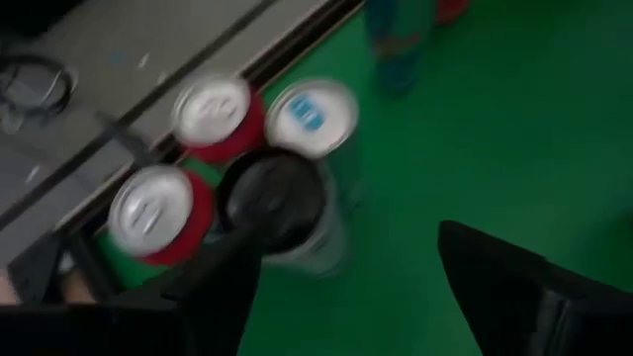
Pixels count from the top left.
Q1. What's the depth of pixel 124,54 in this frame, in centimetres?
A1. 163.9 cm

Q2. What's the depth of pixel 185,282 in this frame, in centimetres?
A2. 6.5 cm

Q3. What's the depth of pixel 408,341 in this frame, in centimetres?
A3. 26.1 cm

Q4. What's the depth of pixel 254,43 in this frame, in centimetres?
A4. 152.1 cm

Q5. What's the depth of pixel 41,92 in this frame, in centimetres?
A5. 159.2 cm

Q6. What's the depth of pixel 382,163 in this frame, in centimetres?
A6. 31.5 cm

